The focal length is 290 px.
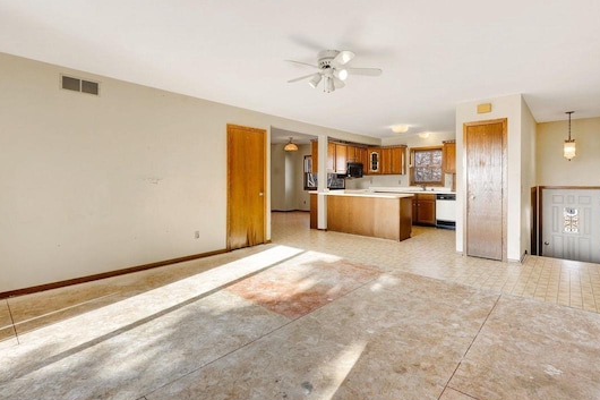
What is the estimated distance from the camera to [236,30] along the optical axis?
2.51m

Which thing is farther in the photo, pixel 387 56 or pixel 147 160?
pixel 147 160

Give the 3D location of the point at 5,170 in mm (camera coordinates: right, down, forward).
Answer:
(-3102, -316, 3074)

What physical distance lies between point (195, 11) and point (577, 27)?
10.5ft

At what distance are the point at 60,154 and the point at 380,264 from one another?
14.2 feet

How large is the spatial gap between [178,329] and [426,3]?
3.22m

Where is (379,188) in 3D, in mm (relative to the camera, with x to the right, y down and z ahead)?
(2377, -357, 8768)

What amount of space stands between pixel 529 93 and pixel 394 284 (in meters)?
3.47

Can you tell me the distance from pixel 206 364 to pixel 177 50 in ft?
9.28

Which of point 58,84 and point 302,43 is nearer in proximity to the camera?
point 302,43

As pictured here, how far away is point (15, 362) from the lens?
6.79ft

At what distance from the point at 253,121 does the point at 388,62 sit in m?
2.90

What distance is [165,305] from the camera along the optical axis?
9.80 feet

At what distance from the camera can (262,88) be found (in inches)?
162

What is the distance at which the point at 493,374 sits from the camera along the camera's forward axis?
6.34 feet

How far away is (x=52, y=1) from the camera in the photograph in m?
2.11

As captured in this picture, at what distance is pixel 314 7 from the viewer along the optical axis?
7.10 ft

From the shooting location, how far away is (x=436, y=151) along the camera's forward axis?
8.23 meters

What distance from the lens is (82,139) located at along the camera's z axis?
11.6ft

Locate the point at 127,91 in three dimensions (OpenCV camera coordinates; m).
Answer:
(-2.31, -1.46, 3.87)

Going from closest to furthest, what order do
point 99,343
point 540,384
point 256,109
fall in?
1. point 540,384
2. point 99,343
3. point 256,109

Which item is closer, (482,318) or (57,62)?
(482,318)

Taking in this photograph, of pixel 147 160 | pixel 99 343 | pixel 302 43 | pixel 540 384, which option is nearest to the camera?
pixel 540 384
